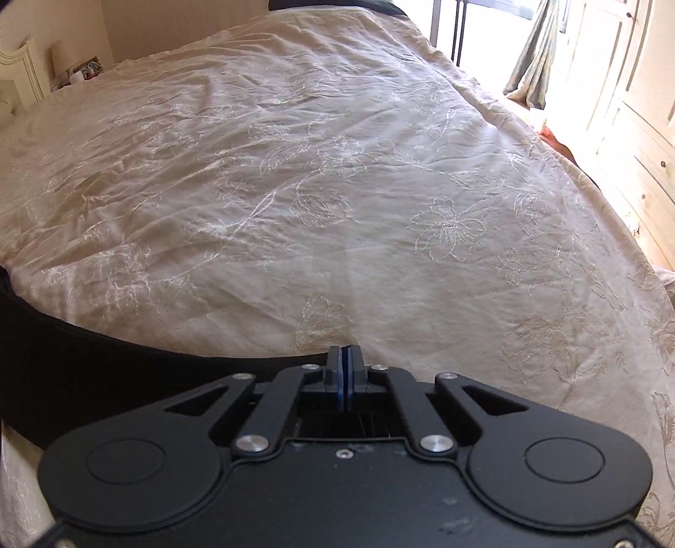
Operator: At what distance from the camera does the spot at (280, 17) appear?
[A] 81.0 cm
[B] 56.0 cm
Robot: A
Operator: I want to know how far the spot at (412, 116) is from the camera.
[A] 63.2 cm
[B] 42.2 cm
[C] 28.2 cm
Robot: B
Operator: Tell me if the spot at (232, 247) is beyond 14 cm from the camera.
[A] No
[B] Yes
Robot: B
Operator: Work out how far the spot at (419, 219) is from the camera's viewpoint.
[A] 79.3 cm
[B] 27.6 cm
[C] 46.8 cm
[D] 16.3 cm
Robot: B
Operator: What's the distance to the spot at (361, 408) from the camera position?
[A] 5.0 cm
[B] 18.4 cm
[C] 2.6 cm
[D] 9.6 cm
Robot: D
